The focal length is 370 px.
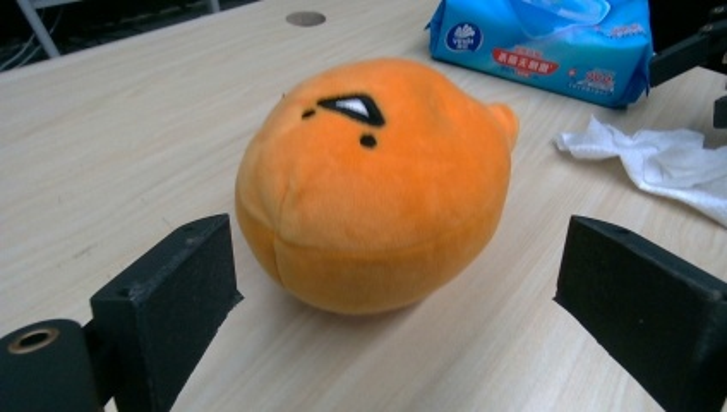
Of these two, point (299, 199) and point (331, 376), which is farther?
point (331, 376)

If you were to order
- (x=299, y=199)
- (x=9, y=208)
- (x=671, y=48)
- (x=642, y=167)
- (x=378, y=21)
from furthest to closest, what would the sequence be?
(x=378, y=21), (x=671, y=48), (x=642, y=167), (x=9, y=208), (x=299, y=199)

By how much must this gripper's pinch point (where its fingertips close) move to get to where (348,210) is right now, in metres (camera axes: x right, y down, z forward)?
(-0.014, -0.006, 0.012)

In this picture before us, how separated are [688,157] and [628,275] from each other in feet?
0.845

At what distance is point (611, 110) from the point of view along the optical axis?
0.347 metres

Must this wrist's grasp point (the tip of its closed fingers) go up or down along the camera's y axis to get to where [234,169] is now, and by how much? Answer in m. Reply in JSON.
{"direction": "up", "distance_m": 0.034}

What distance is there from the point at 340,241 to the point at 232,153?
0.188 meters

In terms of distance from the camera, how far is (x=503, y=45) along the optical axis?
13.90 inches

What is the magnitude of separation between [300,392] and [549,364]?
12.3cm

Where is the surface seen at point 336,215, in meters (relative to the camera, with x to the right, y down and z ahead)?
(-0.009, 0.003, 0.125)

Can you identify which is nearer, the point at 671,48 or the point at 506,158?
the point at 506,158

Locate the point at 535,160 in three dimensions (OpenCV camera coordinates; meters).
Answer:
(0.136, -0.036, 0.294)

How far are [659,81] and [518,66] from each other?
11.3cm

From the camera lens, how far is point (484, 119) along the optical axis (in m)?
0.166

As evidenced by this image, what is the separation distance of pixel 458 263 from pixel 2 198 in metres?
0.291

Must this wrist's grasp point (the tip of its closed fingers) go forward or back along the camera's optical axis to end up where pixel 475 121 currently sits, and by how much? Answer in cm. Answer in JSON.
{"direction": "forward", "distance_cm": 4.7}

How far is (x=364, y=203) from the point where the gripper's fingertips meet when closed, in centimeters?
1.7

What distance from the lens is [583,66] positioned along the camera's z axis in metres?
0.334

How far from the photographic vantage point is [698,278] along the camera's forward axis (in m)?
0.064

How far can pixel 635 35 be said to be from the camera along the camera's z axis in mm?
320

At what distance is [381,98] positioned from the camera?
14.2cm

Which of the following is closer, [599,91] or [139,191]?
[139,191]

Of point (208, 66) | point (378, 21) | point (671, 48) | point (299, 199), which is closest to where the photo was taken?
point (299, 199)

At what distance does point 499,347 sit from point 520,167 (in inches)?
5.88

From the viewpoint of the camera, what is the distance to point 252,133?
30.1 cm

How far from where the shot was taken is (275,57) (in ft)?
1.276

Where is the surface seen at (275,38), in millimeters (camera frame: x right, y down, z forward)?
(-100, -189, 418)
